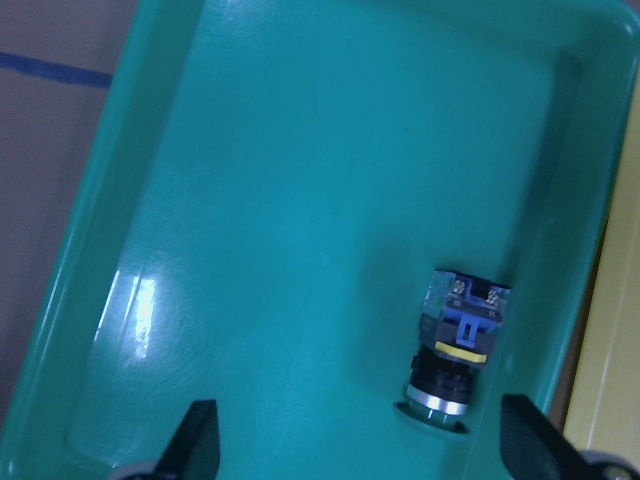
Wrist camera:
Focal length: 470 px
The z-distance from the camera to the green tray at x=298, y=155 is 253 mm.
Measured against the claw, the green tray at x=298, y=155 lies left.
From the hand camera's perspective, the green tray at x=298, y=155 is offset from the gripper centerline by 93 mm up.
